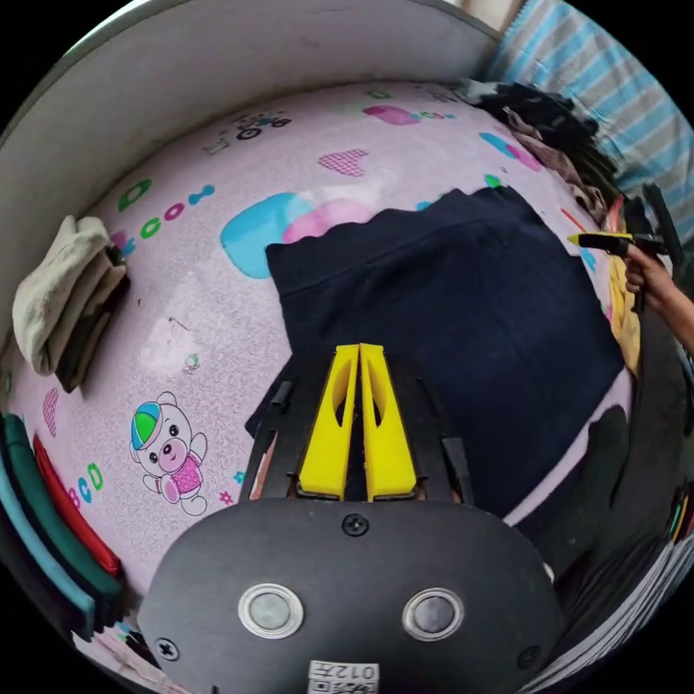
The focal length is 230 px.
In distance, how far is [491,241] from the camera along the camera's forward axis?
0.349 m

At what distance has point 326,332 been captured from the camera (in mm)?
283

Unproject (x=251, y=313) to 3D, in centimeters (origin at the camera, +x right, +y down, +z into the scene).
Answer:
(-13.2, -4.6, 30.0)

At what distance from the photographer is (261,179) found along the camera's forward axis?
0.366 meters

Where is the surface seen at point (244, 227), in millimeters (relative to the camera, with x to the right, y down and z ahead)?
(-172, -200, 335)

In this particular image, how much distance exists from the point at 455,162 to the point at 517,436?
0.611m

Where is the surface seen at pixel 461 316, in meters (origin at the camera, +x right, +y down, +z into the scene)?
(0.161, -0.043, 0.298)

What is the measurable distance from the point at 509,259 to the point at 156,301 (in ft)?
2.036

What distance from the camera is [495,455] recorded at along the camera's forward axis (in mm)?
246

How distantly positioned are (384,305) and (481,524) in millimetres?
271

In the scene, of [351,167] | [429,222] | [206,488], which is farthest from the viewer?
[351,167]

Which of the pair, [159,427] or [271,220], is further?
[271,220]

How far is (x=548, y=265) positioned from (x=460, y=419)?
39.7cm

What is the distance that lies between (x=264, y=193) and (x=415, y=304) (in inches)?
13.24

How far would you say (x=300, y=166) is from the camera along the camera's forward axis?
379 millimetres

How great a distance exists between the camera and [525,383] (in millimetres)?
272

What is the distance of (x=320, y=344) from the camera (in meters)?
0.275

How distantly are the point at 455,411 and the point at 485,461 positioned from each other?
0.083 metres

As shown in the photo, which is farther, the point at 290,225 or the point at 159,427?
the point at 290,225

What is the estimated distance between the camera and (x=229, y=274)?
0.313 meters

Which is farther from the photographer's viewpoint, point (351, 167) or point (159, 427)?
point (351, 167)

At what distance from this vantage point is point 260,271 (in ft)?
1.036

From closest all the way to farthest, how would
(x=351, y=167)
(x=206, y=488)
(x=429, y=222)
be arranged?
(x=206, y=488) < (x=429, y=222) < (x=351, y=167)
